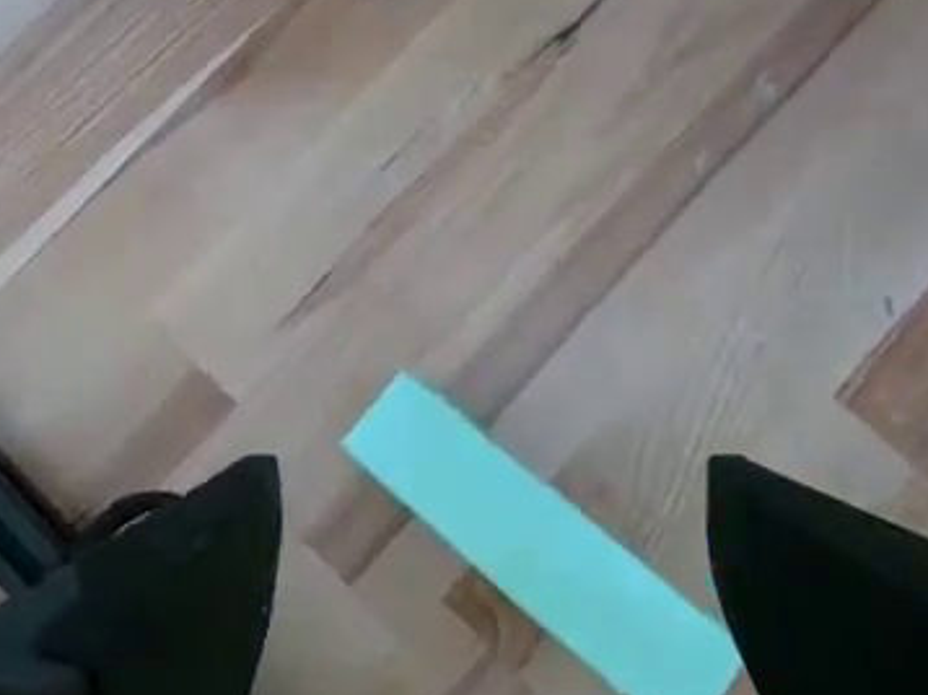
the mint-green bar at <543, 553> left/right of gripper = right
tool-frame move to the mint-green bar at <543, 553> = 1.9 cm right, 6.0 cm down, 7.9 cm forward
